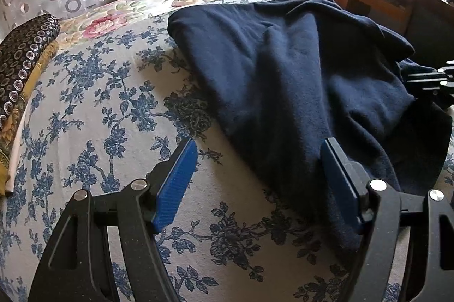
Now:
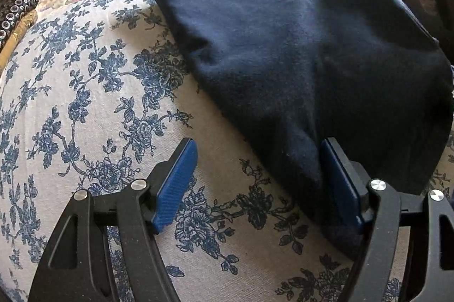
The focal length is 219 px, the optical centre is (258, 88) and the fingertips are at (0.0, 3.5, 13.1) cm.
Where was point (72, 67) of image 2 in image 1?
[103, 104]
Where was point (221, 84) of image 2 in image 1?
[237, 123]
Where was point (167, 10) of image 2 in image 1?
[192, 57]
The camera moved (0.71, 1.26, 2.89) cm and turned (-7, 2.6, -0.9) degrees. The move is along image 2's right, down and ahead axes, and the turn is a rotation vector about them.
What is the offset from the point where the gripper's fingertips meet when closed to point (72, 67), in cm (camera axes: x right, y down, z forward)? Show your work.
Match in image 1: (103, 104)
Lens distortion: too large to triangulate
Depth ≈ 15.3 cm
Right of the camera ≈ -17.9 cm
Down from the camera ≈ -2.1 cm
From the fingertips = (right, down, depth) - fingertips = (-17.9, -2.1, 15.3) - (0.0, 3.5, 13.1) = (-17.9, -5.6, 2.2) cm
Between the fingers? no
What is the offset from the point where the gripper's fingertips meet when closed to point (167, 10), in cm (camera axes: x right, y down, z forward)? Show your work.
Match in image 1: (192, 57)
Lens distortion: too large to triangulate
Depth ≈ 19.3 cm
Right of the camera ≈ -8.9 cm
Down from the camera ≈ -7.7 cm
From the fingertips = (right, down, depth) - fingertips = (-8.9, -7.7, 19.3) - (0.0, 3.5, 13.1) = (-8.9, -11.2, 6.2) cm
Between the fingers? no
